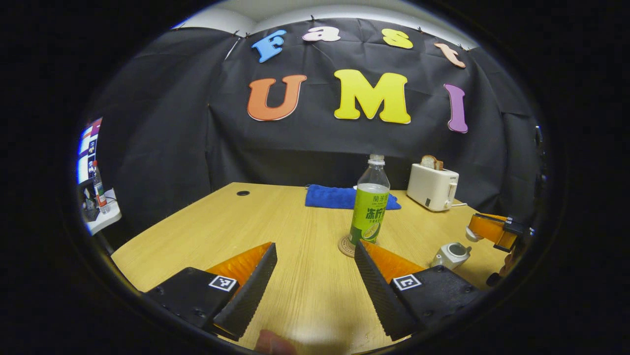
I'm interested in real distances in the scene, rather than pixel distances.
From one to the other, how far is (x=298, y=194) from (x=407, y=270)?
20.85 inches

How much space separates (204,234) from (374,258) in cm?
34.8

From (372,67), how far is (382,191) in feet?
2.288

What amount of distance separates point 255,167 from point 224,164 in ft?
0.592

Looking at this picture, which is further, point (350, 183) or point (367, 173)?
point (350, 183)

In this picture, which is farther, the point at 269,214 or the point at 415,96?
the point at 415,96

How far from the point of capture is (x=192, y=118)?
1.743 feet

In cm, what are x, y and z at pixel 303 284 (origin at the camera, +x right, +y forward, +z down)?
(-1.7, 18.6, 18.1)

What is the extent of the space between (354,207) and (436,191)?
352 mm

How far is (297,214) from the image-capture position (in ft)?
1.392

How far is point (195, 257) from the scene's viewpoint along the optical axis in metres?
0.192

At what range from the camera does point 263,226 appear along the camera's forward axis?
34.8cm

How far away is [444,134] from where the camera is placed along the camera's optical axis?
0.524 meters

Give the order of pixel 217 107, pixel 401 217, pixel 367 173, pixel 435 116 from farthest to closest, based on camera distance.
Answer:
1. pixel 217 107
2. pixel 435 116
3. pixel 401 217
4. pixel 367 173

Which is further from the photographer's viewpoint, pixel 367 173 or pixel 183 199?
pixel 183 199

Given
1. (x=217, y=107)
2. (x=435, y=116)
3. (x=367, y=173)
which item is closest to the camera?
(x=367, y=173)

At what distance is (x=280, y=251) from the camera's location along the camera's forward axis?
26.5 cm

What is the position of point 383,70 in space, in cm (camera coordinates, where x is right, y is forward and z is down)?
(32.4, 50.3, -58.4)

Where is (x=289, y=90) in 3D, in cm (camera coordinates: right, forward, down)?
(-11.6, 59.1, -45.3)

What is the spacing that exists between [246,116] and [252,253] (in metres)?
0.700

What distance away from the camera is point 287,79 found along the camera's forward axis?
0.581 m

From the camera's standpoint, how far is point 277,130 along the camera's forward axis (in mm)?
625

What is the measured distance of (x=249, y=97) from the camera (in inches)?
23.84
